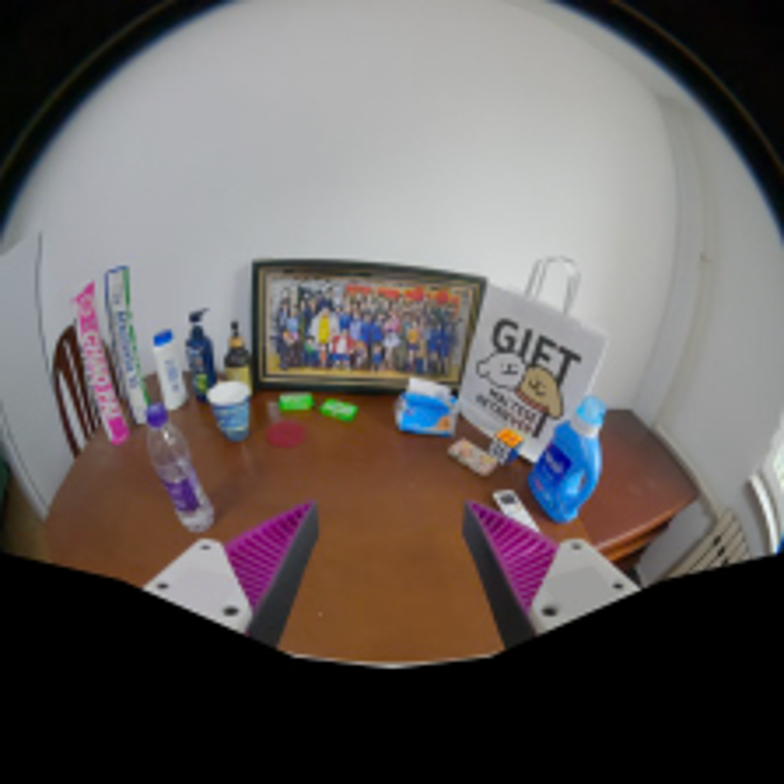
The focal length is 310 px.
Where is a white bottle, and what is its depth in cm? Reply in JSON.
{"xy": [169, 372], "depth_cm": 60.0}
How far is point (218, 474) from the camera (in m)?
0.506
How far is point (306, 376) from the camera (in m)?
0.790
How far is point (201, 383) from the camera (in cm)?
65.8
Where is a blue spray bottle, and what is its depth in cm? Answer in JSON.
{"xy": [568, 470], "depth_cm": 47.8}
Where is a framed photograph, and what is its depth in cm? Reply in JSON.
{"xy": [316, 323], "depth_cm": 74.7}
